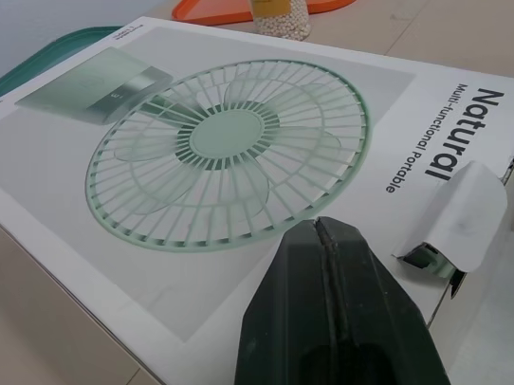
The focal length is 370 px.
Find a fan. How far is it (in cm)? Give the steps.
Position in the image: (232, 155)
Endpoints: (87, 197), (367, 115)
Size in the image = sqrt((367 - 87)^2 + (197 - 115)^2) = 292 px
Real size ≈ 10.5 cm
Distance = focal length * real size / size in the image = 370 * 10.5 / 292 = 13.3 cm
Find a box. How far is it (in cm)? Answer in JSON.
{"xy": [160, 158], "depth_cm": 14.1}
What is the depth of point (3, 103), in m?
0.18
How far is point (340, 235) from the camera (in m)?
0.09
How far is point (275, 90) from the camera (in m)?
0.15
